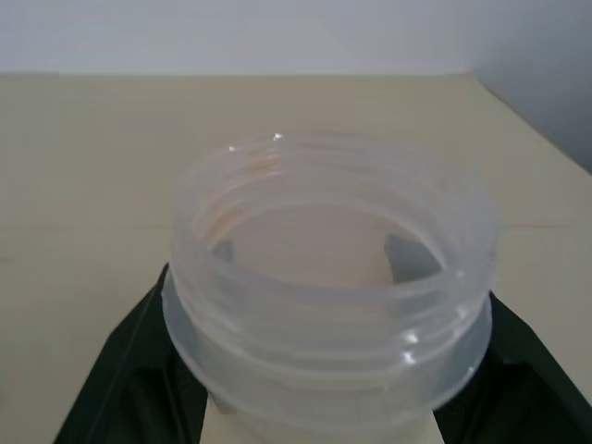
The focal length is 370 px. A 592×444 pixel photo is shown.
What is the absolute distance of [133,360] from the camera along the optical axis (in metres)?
0.059

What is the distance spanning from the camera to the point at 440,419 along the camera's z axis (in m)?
0.073

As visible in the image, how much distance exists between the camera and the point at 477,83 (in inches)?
21.84

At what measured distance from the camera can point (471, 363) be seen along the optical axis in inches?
2.68

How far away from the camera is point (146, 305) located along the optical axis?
0.224 ft

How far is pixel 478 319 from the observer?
0.071 m
